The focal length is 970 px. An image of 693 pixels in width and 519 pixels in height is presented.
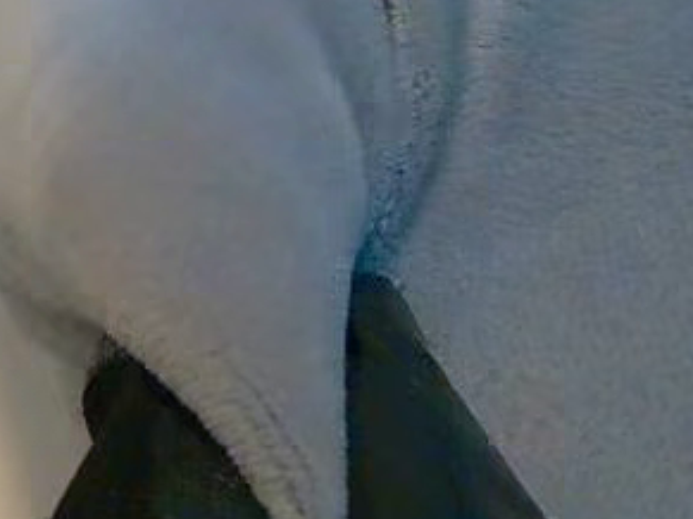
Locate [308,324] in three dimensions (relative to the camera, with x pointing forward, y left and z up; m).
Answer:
(0.067, 0.003, -0.004)

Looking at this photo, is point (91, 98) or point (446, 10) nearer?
point (91, 98)

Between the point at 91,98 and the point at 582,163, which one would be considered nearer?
the point at 91,98

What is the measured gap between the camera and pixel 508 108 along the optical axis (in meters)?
0.110

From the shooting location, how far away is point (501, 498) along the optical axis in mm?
62

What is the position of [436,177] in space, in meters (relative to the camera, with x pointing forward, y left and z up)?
(0.102, -0.009, 0.008)

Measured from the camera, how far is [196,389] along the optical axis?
0.205 ft

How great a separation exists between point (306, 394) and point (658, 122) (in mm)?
68

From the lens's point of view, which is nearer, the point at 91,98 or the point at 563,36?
the point at 91,98

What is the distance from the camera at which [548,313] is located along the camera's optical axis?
3.97 inches

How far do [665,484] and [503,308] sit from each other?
0.071ft

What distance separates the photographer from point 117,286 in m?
0.066

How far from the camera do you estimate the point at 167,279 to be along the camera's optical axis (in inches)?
2.57

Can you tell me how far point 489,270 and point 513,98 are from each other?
0.067 feet

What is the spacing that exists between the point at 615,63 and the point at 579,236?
0.076 feet

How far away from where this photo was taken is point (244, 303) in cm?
6.5

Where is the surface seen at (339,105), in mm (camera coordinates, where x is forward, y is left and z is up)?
(88, 1, 14)

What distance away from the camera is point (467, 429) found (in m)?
0.066

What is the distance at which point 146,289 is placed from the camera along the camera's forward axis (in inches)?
2.58
